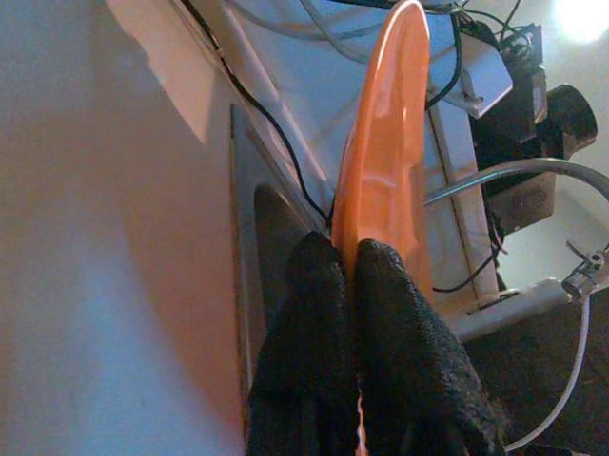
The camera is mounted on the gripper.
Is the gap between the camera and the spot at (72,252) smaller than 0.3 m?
Yes.
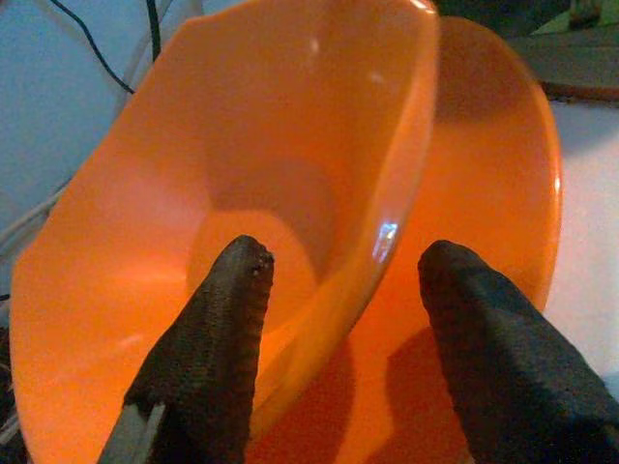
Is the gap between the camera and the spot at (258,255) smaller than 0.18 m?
Yes.
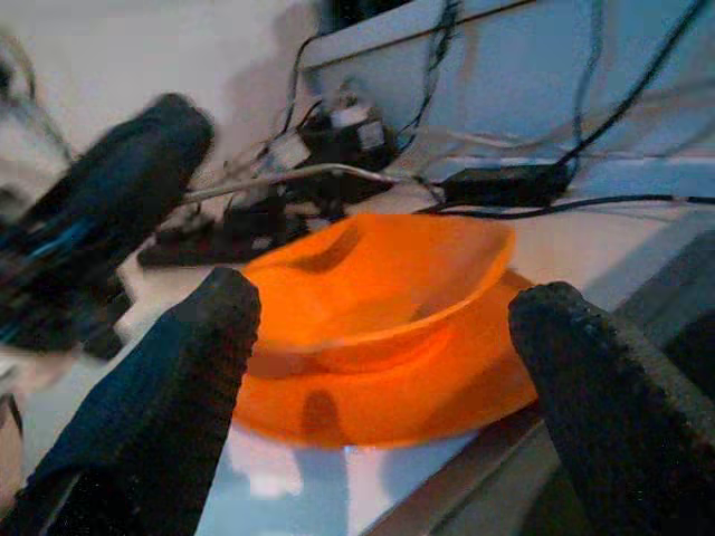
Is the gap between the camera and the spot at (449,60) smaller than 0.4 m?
No.
